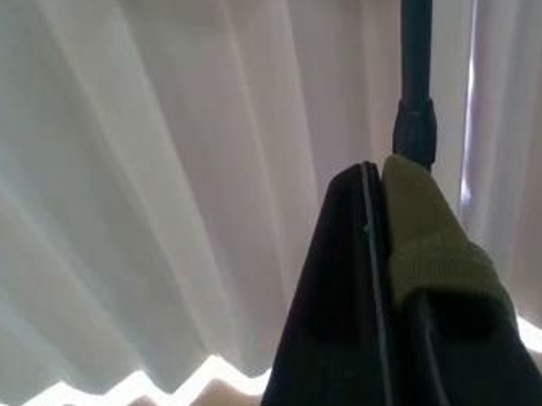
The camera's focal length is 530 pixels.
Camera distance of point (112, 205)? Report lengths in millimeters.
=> Roughly 689mm
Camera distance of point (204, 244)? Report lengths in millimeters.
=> Roughly 748mm
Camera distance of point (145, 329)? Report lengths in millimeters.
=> Roughly 903mm
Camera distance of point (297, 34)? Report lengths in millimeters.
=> Roughly 544mm
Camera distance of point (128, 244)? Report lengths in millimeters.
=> Roughly 745mm
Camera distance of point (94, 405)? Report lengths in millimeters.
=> Roughly 1142mm
